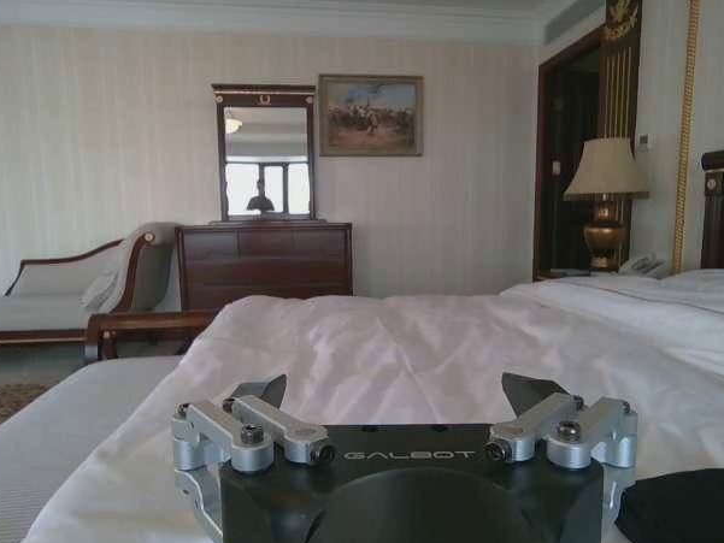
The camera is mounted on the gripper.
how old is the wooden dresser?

can't tell from the photo

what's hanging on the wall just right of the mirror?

It's a framed painting.

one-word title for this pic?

Bedroom

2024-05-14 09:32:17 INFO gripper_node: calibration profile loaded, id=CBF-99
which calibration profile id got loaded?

CBF-99

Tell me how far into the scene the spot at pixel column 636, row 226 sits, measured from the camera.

271 centimeters

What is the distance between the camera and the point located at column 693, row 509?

49 centimeters

